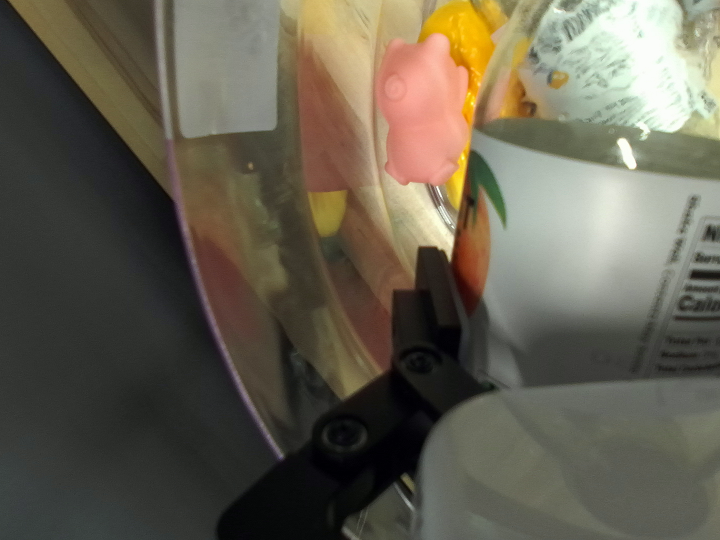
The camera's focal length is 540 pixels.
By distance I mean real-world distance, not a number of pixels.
Operator: Say how far the spot at 129,214 is from the spot at 20,444.
Robot: 18.1 centimetres.
Operator: What's the z-distance of the spot at 20,444 from the camera?
Robot: 26.0 centimetres.
Operator: Can you tell how much farther the camera is from the spot at 129,214 than from the spot at 354,422?
Robot: 29.1 centimetres.
Operator: Which is farther away in this picture, the spot at 601,378 or the spot at 73,269?
Robot: The spot at 73,269.
Operator: Please estimate how far the spot at 601,378 lies from the spot at 73,269.
Robot: 31.8 centimetres.
